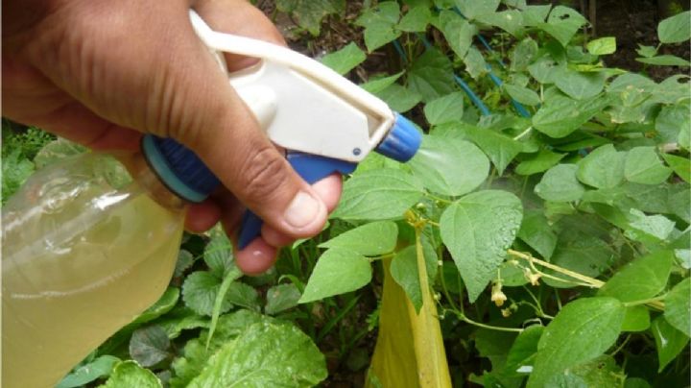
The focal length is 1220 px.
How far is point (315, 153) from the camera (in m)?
0.646
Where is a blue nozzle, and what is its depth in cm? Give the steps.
Location: (400, 140)
Opposite edges: (391, 157), (411, 123)
Size in the image = √((411 − 391)² + (157 − 123)²) = 39 px
Physical size ≈ 2.1 cm
Distance from the camera = focal length × physical size / size in the image = 1220 × 2.1 / 39 = 65.7 cm
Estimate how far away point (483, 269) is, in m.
0.707
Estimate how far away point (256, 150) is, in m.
0.635
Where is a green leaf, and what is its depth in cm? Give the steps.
Location: (481, 234)
Opposite edges: (468, 298), (493, 190)
Size in the image = √((493 − 468)² + (298 − 190)²) = 111 px
Physical size ≈ 6.5 cm
Distance from the camera = focal length × physical size / size in the image = 1220 × 6.5 / 111 = 71.4 cm
